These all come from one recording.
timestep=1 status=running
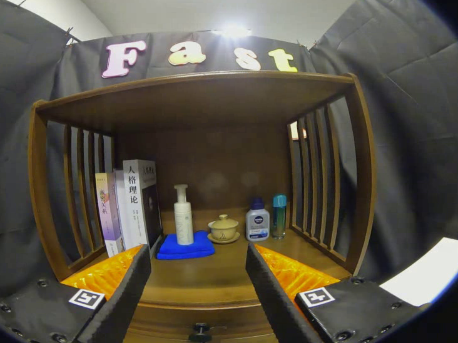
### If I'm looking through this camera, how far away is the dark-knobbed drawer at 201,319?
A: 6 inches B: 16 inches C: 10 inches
C

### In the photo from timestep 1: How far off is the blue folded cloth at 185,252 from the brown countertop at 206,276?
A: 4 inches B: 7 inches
A

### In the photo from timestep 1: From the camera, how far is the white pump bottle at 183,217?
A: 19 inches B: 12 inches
A

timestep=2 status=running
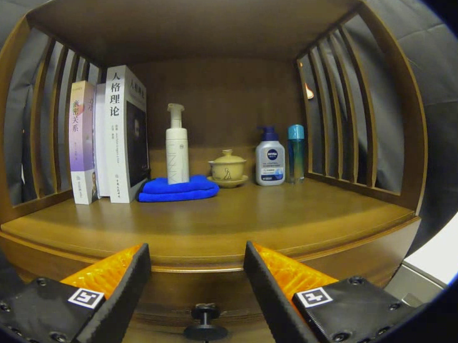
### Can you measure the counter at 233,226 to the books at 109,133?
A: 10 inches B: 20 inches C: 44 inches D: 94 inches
A

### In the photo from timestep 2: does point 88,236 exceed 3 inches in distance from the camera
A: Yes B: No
A

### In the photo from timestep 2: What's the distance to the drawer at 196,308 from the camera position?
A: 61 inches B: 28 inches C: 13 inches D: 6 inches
D

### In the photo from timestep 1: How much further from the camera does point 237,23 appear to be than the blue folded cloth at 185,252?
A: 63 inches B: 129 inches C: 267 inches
A

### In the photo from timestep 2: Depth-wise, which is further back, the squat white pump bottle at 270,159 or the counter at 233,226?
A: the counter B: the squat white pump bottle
B

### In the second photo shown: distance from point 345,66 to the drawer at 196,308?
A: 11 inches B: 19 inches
B

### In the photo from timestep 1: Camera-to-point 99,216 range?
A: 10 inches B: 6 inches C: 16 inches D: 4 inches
C

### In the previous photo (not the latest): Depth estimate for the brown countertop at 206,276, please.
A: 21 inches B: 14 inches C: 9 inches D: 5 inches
B

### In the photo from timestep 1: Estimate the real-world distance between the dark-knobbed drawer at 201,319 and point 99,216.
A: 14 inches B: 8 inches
A

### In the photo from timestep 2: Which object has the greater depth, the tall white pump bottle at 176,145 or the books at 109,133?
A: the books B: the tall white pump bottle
B

